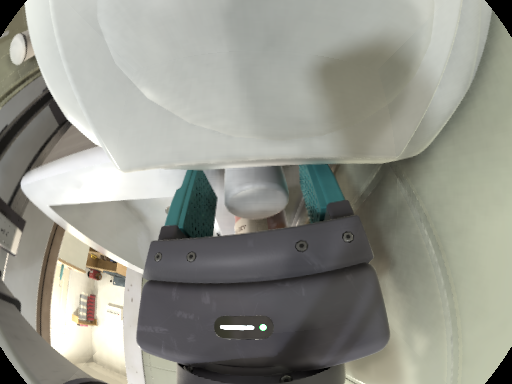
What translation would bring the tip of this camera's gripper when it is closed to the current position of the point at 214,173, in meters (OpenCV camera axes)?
(-0.033, -0.003, 0.018)

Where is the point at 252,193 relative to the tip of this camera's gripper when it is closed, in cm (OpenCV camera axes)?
(0.0, 1.4, -2.0)

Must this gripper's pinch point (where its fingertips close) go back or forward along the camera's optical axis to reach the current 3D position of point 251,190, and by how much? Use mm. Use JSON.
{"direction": "back", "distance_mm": 23}

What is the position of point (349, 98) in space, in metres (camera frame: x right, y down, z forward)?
(0.015, -0.015, 0.023)

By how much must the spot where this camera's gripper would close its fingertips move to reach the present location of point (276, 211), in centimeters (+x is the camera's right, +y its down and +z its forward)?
(1.7, 2.7, 0.1)

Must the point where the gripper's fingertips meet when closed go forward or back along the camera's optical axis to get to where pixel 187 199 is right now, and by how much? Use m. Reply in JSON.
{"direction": "back", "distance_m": 0.031}

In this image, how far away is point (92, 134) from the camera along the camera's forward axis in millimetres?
38

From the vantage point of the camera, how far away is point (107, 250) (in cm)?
30.4

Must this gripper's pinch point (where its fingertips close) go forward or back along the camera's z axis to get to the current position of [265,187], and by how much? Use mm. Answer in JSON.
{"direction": "back", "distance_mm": 24}

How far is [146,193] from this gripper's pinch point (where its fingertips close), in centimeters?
11.3

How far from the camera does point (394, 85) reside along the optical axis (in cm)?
2.0

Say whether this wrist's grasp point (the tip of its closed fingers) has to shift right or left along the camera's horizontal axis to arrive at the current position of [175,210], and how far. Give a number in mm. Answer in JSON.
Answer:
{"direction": "left", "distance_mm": 43}

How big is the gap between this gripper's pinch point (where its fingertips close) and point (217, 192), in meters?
0.05

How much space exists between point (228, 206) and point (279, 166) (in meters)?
0.04

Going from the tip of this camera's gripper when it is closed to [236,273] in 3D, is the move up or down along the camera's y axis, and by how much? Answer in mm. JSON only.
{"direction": "down", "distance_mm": 42}

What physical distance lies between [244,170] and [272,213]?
4.1 centimetres

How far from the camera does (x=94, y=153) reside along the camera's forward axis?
12.3cm

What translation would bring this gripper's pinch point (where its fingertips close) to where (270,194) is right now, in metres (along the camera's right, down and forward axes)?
(0.011, 0.015, -0.018)

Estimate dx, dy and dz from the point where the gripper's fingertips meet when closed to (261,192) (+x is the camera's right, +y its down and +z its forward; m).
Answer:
(0.006, 0.013, -0.020)

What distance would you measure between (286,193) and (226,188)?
0.130 ft
